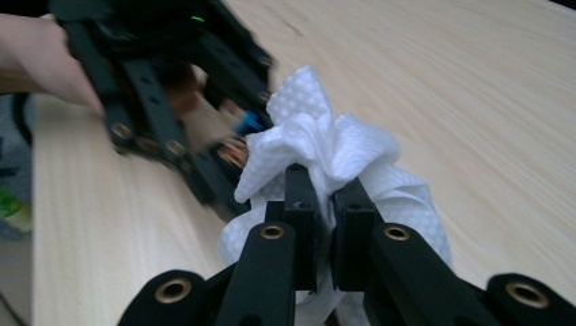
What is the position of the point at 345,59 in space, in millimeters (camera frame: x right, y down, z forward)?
(59, -106, 300)

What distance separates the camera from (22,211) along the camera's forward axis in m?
0.853

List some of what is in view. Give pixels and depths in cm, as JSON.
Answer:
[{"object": "crumpled white wipe", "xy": [319, 146], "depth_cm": 8.9}]

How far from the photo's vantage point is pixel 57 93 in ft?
0.602

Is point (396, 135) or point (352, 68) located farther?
point (352, 68)

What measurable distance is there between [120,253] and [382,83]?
0.246m

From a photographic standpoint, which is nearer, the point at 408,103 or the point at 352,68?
the point at 408,103

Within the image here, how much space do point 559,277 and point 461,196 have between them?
0.062m

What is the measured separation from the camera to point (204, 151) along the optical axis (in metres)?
0.134

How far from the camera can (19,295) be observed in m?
0.249

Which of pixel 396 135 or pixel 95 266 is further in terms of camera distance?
pixel 396 135

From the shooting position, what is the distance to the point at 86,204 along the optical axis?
19.0 cm

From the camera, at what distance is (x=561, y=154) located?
21.7 cm

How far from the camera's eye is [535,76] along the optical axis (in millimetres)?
280

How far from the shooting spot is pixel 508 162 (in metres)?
0.212

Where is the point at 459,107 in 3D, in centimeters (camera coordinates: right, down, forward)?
(14.7, -4.7, 25.1)

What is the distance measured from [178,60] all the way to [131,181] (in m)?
0.095

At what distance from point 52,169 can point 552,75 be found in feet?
1.433
